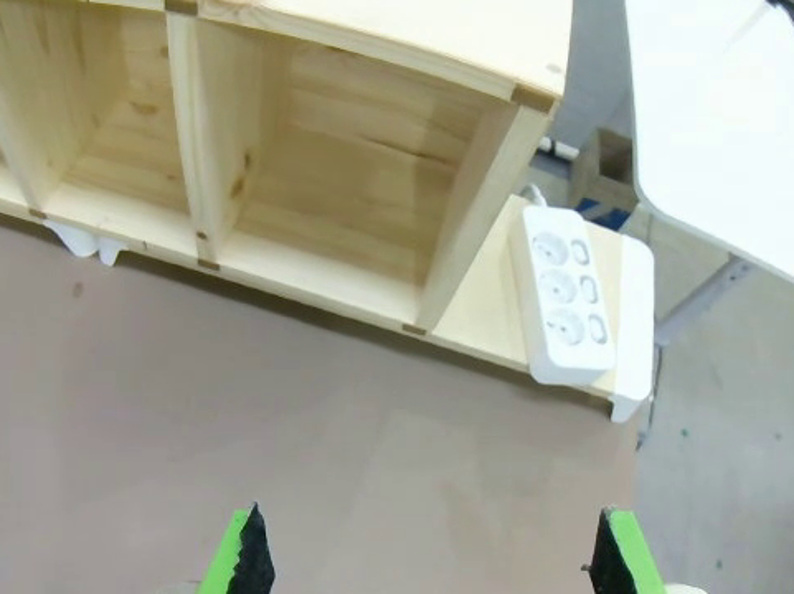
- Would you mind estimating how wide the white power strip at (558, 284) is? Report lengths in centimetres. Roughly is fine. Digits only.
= 8
